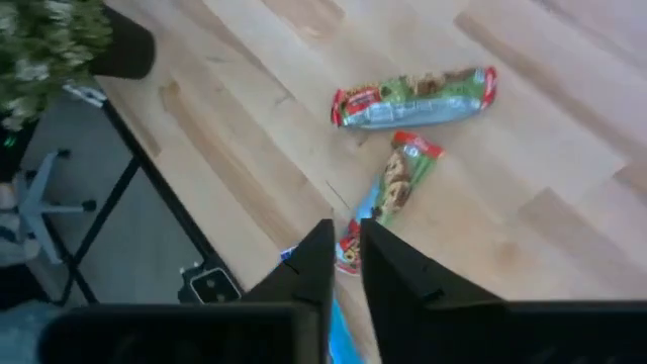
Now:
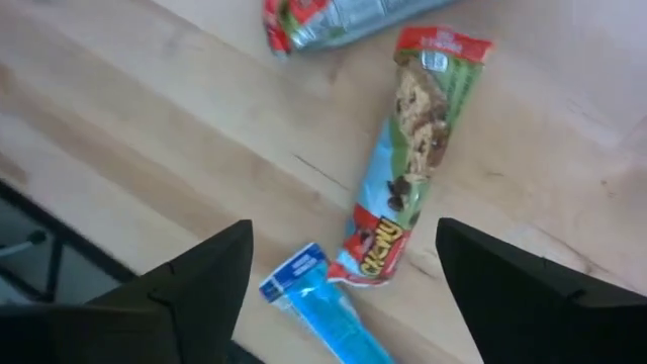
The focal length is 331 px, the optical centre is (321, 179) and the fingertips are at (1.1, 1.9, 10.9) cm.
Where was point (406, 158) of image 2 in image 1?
[383, 197]
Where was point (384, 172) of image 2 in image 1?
[371, 202]
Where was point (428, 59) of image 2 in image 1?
[407, 148]
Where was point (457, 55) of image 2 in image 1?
[424, 151]
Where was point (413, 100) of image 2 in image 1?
[394, 167]
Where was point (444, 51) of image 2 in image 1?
[417, 147]
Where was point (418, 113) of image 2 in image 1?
[395, 174]
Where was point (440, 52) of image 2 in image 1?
[415, 147]
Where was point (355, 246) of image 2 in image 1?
[344, 242]
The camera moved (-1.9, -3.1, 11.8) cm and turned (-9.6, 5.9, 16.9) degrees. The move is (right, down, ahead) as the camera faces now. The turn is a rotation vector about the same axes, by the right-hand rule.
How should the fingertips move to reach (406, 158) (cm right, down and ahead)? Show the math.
Match in image 1: (383, 197)
Lens distortion: small
Without the rotation = (383, 197) rotated by (9.6, -5.9, -16.9) degrees = (343, 128)
Parallax in x = 343 - 406 = -63 px
Pixels from centre = 343 - 321 = 22 px
Depth = (focal length · move right - pixels from centre · move ahead) / parallax = (331 · (-1.9) - 22 · 11.8) / (-63) = (-628.9 - 259.6) / (-63) = -888.5 / (-63) = 14.1 cm
Right of the camera = (x - centre x) · depth / focal length = (406 - 321) · 14.1 / 331 = 3.6 cm
Down from the camera = (y - centre y) · depth / focal length = (158 - 179) · 14.1 / 331 = -0.9 cm
Offset = (right, down, depth) - fingertips = (3.6, -0.9, 14.1) - (1.1, 1.9, 10.9) = (2.5, -2.8, 3.2) cm
Between the fingers? no
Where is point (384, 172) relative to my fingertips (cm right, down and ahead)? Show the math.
Match in image 1: (371, 202)
Lens distortion: small
Without the rotation = (371, 202) rotated by (9.6, -5.9, -16.9) degrees = (334, 137)
Parallax in x = 334 - 384 = -50 px
Pixels from centre = 334 - 321 = 13 px
Depth = (focal length · move right - pixels from centre · move ahead) / parallax = (331 · (-1.9) - 13 · 11.8) / (-50) = (-628.9 - 153.4) / (-50) = -782.3 / (-50) = 15.6 cm
Right of the camera = (x - centre x) · depth / focal length = (384 - 321) · 15.6 / 331 = 3.0 cm
Down from the camera = (y - centre y) · depth / focal length = (172 - 179) · 15.6 / 331 = -0.3 cm
Offset = (right, down, depth) - fingertips = (3.0, -0.3, 15.6) - (1.1, 1.9, 10.9) = (1.9, -2.2, 4.7) cm
Between the fingers? no
